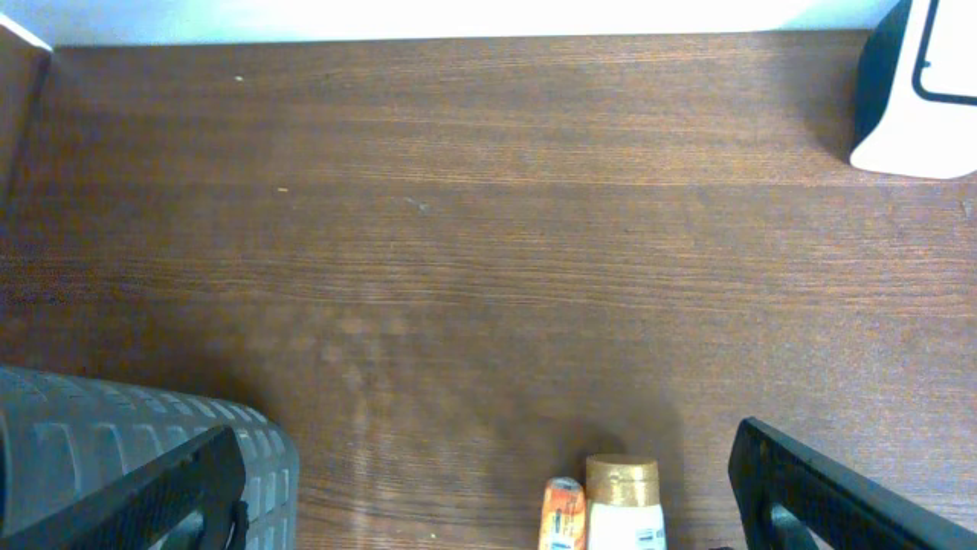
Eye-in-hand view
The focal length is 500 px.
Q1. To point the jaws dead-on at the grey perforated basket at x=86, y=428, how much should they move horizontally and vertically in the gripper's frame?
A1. 145 mm to the left, then 56 mm down

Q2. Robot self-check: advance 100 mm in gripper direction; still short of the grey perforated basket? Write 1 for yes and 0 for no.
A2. 0

